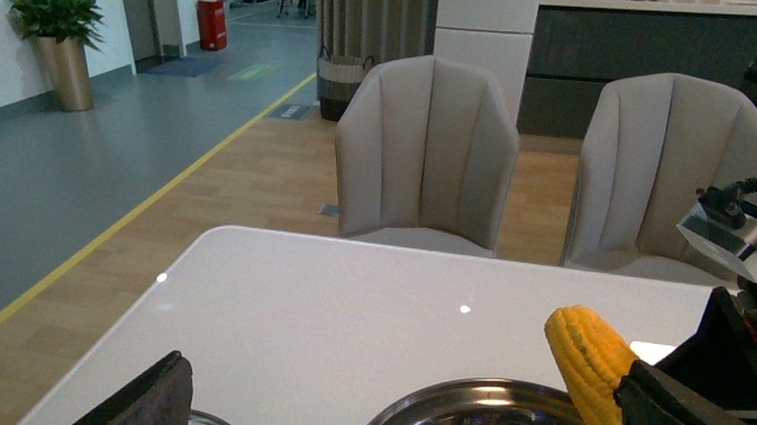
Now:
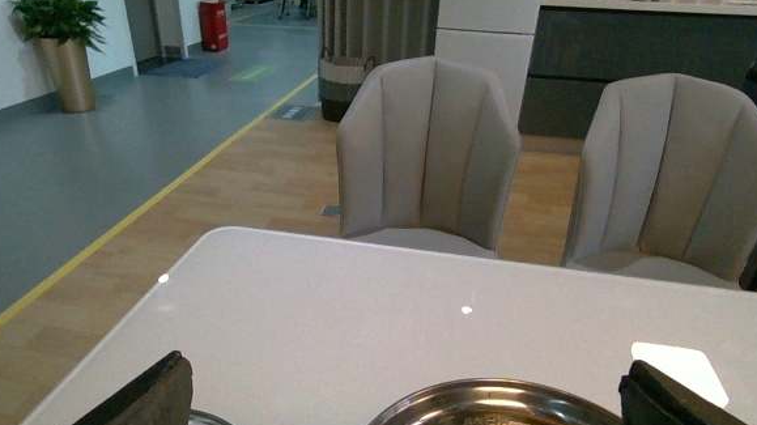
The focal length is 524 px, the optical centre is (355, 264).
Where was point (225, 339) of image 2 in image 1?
[223, 338]
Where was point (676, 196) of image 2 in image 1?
[675, 196]
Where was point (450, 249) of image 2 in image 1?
[449, 248]
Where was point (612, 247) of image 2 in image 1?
[611, 247]
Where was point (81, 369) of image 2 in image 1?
[79, 369]
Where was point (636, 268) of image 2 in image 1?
[634, 268]
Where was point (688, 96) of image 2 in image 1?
[687, 95]
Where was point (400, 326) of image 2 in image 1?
[399, 325]
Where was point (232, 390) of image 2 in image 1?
[230, 390]
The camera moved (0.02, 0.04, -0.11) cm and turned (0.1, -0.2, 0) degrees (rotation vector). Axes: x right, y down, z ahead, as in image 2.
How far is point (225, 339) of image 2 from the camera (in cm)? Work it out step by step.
In image 1: (223, 338)
Lens distortion: small
With the camera's turn undone = (223, 338) rotated by (-0.1, 0.2, 0) degrees = (225, 339)
Disparity in x = 225 − 225 = 0 px, too small to triangulate
Depth by eye ≈ 66.1 cm
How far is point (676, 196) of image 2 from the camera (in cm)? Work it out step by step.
In image 1: (675, 196)
Lens distortion: small
With the camera's turn undone = (675, 196) rotated by (-0.1, 0.2, 0) degrees = (677, 197)
Disparity in x = 677 − 676 = 1 px, too small to triangulate
Depth by eye ≈ 135.0 cm
